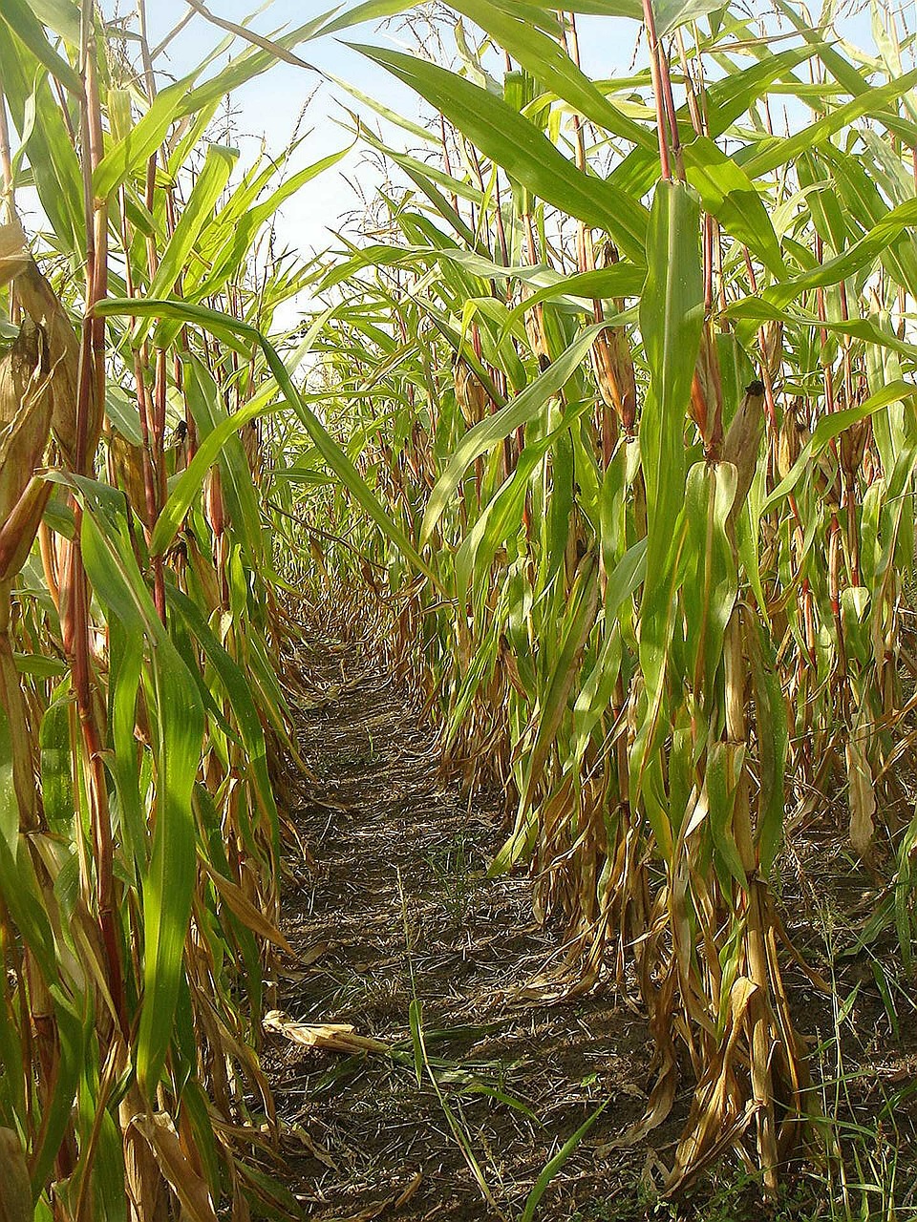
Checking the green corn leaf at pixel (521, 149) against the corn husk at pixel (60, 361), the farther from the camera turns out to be the green corn leaf.
